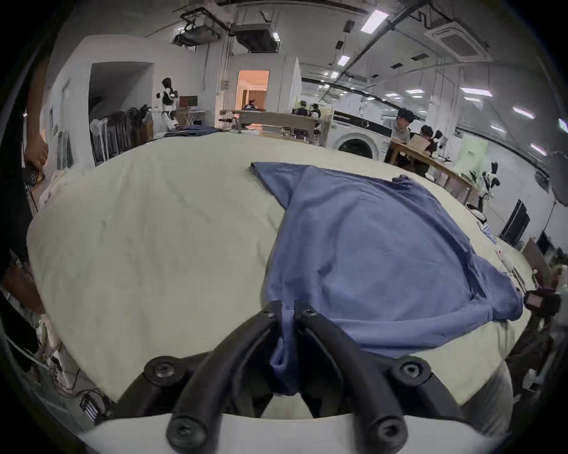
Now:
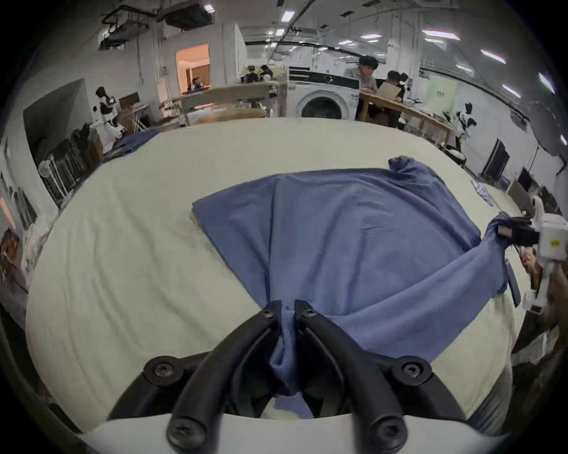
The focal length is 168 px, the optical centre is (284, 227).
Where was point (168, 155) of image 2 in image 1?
[230, 144]
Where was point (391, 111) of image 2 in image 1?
[419, 164]
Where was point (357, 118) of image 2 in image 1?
[385, 162]
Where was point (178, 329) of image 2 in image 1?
[225, 203]
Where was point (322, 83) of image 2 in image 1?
[359, 127]
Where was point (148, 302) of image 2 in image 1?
[206, 191]
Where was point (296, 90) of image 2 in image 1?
[337, 129]
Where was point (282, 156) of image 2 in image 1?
[314, 162]
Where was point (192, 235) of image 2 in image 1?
[247, 175]
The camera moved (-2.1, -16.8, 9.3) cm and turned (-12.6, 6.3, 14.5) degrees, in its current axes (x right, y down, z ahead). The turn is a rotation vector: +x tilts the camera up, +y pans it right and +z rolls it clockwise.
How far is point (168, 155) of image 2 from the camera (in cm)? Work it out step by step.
In image 1: (230, 144)
Lens distortion: too large to triangulate
Depth ≈ 41.2 cm
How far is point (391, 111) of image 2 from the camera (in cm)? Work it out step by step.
In image 1: (419, 164)
Lens distortion: too large to triangulate
Depth ≈ 156.3 cm
